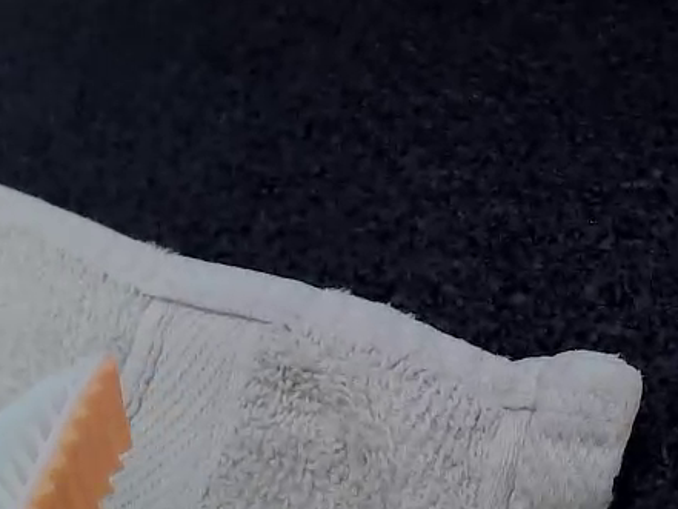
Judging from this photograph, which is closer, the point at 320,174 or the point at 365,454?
the point at 365,454

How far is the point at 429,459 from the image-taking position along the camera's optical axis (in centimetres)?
11.8

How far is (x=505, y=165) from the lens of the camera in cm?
14.3

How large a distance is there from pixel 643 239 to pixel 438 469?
0.048 metres

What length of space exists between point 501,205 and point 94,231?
0.267ft

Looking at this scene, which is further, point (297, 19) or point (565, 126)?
point (297, 19)

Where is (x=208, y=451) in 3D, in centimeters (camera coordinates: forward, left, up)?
(13.2, 2.1, -3.2)

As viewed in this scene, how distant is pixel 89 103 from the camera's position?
0.617 feet

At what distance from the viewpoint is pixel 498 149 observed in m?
0.145

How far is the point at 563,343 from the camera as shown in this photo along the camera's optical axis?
0.123 m

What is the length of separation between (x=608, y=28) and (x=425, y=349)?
0.073 m

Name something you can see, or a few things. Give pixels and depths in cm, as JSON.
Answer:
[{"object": "towel", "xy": [358, 425], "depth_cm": 12.4}]

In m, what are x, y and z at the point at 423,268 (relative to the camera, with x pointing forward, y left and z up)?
(0.138, -0.014, -0.002)

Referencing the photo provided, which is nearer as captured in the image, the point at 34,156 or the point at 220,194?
the point at 220,194

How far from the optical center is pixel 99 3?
21.0 cm

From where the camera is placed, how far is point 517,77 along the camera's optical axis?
0.498ft

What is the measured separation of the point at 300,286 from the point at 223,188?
0.030m

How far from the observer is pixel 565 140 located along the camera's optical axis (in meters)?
0.141
